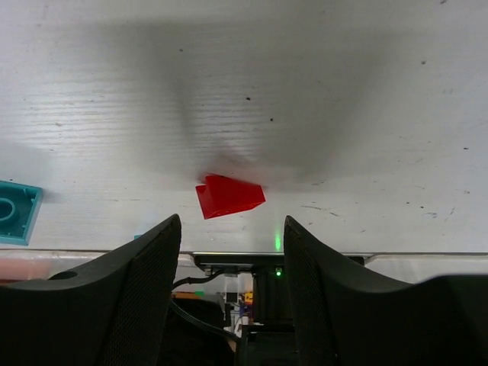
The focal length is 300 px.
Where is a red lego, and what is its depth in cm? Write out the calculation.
Position in the image: (229, 195)
Edge pixels: (198, 199), (260, 185)
Size in pixels = sqrt((260 - 198)^2 + (199 - 185)^2) = 64 px
True size: about 3.5 cm
Distance from the camera = focal length * true size / size in pixels = 300 * 3.5 / 64 = 16.4 cm
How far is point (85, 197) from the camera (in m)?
0.19
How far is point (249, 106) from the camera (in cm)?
10.5
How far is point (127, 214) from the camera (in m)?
0.22
